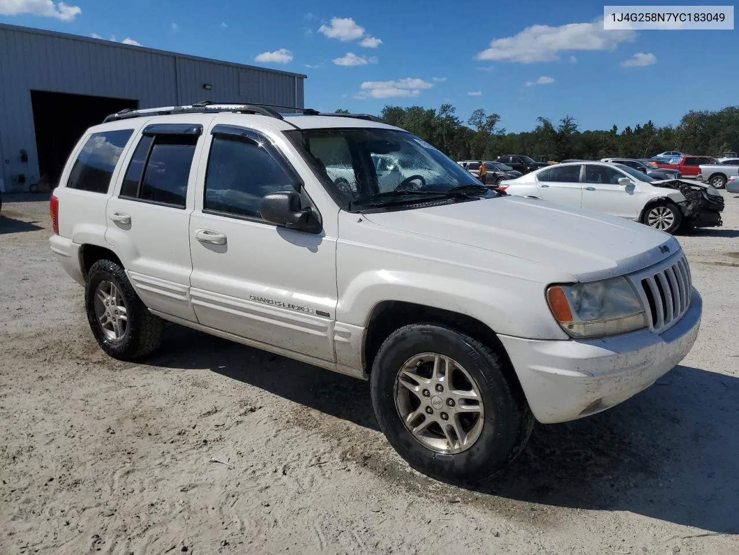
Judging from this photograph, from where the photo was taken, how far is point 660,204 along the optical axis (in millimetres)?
12297

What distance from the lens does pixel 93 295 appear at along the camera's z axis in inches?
192

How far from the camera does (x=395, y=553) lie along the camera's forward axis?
8.27 ft

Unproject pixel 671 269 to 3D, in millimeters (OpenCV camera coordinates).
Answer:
(1607, -41, 3189)

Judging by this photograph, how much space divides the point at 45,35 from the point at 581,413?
23.3 meters

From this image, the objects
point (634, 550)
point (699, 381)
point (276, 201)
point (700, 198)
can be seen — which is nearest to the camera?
point (634, 550)

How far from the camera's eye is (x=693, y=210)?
1218 centimetres

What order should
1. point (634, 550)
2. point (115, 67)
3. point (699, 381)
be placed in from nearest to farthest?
point (634, 550)
point (699, 381)
point (115, 67)

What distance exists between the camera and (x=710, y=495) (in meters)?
2.93

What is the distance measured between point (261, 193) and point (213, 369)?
167 centimetres

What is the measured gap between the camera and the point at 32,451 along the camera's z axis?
3.36 meters

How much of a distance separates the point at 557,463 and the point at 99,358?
3.62 meters

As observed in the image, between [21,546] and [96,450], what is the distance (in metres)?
0.83

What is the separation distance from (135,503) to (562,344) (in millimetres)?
2121

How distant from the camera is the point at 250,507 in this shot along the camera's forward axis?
2842 mm

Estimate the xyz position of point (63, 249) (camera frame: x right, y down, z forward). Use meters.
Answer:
(-2.58, -0.24, 5.06)

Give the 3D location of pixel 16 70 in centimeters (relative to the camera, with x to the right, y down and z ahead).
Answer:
(-1189, -697, 2020)

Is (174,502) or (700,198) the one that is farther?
(700,198)

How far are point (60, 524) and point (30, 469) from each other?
0.61 metres

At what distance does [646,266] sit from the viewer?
2.94 metres

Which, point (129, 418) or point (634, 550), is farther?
point (129, 418)

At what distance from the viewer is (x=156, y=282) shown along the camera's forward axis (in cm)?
421

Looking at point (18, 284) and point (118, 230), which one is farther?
point (18, 284)
